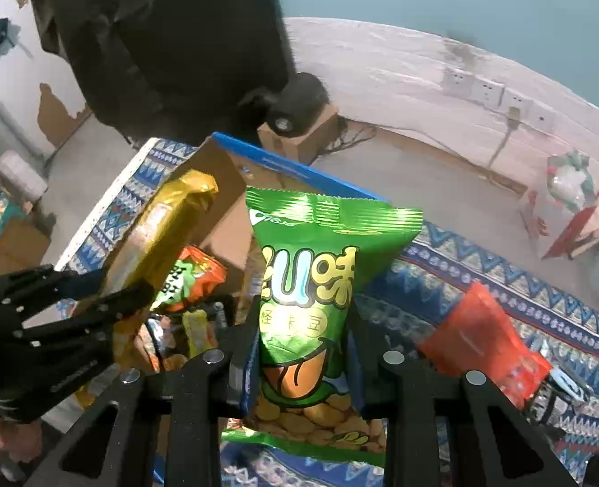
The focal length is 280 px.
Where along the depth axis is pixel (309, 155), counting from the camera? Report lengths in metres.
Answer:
0.871 metres
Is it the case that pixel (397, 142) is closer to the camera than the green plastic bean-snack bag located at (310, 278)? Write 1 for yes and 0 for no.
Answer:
0
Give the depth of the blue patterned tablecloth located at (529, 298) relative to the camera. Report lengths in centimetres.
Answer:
24.1 centimetres
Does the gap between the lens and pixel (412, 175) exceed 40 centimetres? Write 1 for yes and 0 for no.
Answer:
1
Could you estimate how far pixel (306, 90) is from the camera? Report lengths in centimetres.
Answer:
79.3 centimetres
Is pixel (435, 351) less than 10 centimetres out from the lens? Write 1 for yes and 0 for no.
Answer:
0
